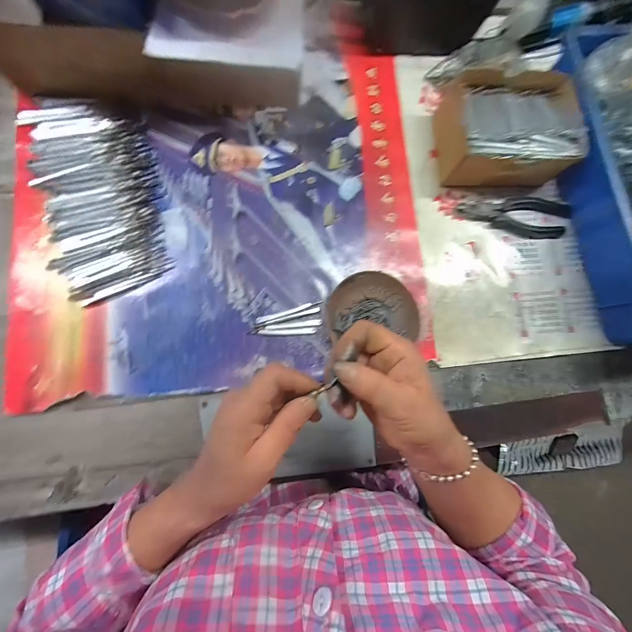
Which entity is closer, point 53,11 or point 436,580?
point 436,580

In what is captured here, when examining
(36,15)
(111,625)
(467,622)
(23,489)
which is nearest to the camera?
(467,622)

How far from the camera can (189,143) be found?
394 mm

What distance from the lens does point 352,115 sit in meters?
0.425

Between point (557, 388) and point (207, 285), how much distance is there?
47.6cm

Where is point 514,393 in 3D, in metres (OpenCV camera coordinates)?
(0.262, 0.102, 0.395)

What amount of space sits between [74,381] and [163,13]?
399 millimetres

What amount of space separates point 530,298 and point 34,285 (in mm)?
625

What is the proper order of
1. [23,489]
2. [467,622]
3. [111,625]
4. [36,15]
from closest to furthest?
[467,622]
[111,625]
[36,15]
[23,489]

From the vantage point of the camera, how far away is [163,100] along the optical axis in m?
0.390

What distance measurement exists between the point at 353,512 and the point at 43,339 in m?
0.386

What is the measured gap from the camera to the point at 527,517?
28.8 centimetres

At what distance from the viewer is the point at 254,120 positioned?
41.0 cm

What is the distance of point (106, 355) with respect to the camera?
35.0cm

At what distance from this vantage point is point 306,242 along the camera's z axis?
15.60 inches

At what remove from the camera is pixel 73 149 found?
0.350 metres

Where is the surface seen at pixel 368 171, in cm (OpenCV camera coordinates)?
(7.3, -20.1, 41.8)

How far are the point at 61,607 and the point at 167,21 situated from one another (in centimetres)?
52.4

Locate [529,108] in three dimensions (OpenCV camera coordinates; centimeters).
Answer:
(26.9, -26.1, 37.8)

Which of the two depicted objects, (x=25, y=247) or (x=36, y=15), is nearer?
(x=36, y=15)

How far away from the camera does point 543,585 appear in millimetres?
248

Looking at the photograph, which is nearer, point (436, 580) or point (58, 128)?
point (436, 580)

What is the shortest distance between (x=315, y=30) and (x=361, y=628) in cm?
63.7
